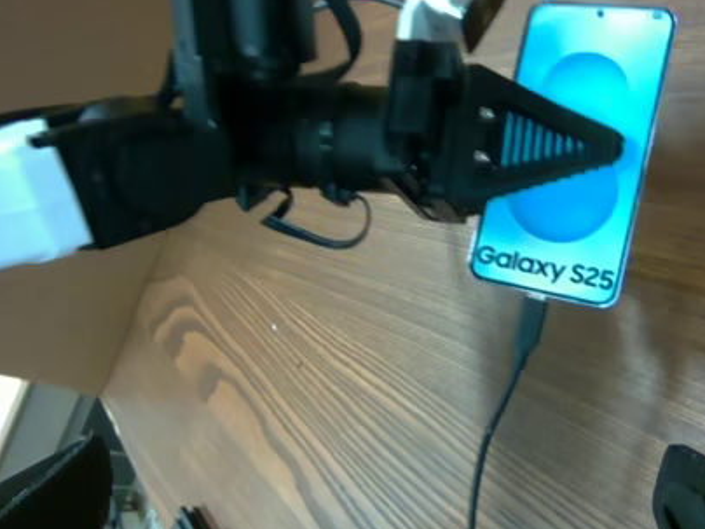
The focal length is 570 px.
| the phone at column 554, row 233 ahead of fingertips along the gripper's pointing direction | 18 centimeters |
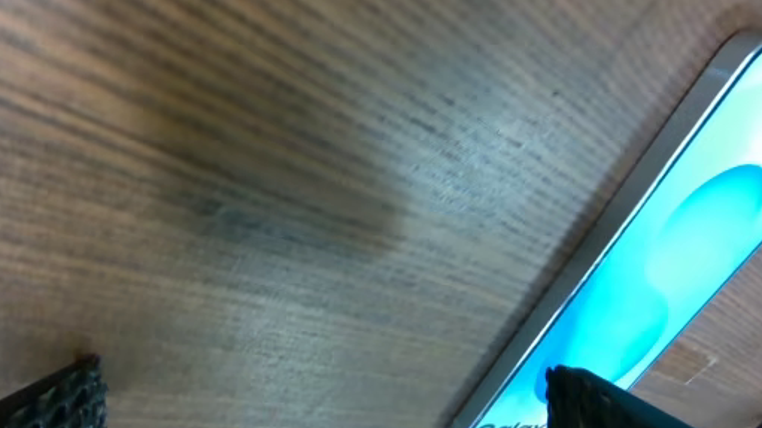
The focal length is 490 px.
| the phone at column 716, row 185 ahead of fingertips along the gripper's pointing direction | 5 centimeters |
